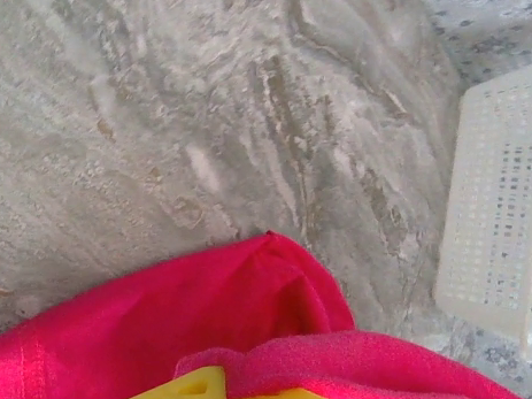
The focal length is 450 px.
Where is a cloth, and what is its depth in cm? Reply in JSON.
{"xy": [213, 306], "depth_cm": 24.1}
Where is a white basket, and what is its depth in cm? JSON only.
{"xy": [511, 189], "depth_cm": 48.2}
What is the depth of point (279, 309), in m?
0.28
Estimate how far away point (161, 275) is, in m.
0.22
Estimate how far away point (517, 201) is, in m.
0.47
